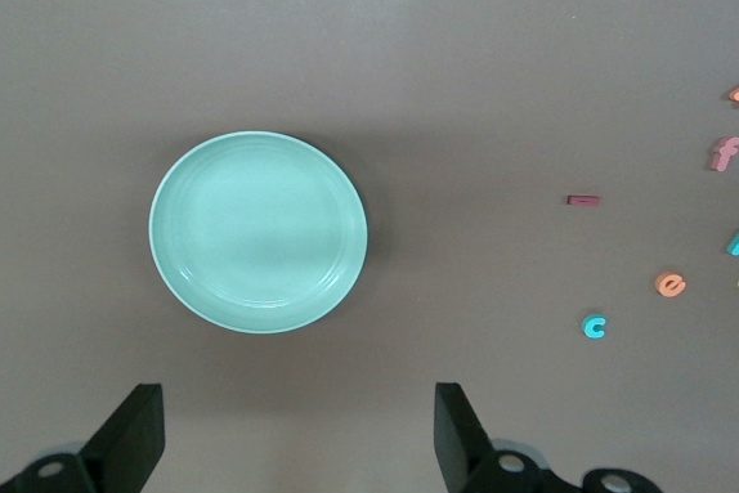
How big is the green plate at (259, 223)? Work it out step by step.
Real span ~ 19.6 cm
Edge pixels: (149, 232), (366, 232)
Span in the image = 366 - 149 = 217 px
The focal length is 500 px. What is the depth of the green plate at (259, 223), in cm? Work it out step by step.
Distance = focal length * real span / span in the image = 500 * 19.6 / 217 = 45.2 cm
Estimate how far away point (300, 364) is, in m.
0.529
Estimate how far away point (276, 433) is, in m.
0.557
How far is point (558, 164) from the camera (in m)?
0.468
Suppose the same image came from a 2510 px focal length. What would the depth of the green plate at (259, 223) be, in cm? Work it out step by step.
Distance = focal length * real span / span in the image = 2510 * 19.6 / 217 = 226.7 cm
